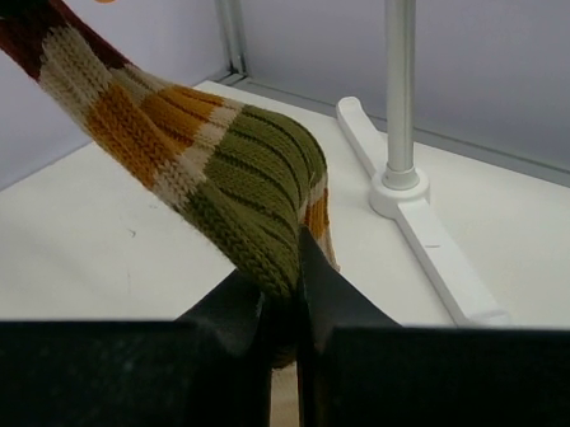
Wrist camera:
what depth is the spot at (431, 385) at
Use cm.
3.3 centimeters
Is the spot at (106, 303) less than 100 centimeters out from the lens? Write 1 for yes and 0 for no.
1
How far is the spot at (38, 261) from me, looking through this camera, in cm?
48.4 centimeters
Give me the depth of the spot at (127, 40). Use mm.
680 millimeters
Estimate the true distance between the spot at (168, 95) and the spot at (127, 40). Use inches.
25.4 inches
